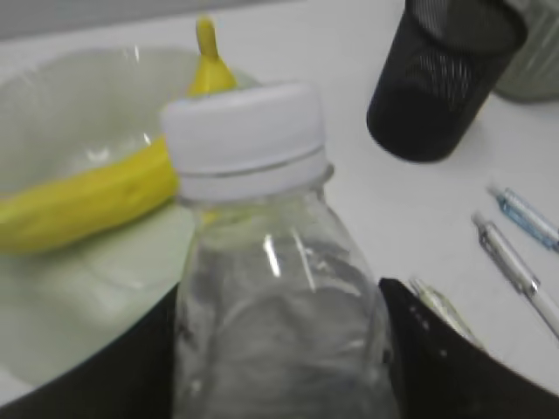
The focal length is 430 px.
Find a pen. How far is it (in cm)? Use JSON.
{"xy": [493, 242], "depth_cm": 29.6}
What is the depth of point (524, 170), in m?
0.35
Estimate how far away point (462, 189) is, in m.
0.33
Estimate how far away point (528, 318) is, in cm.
27.3
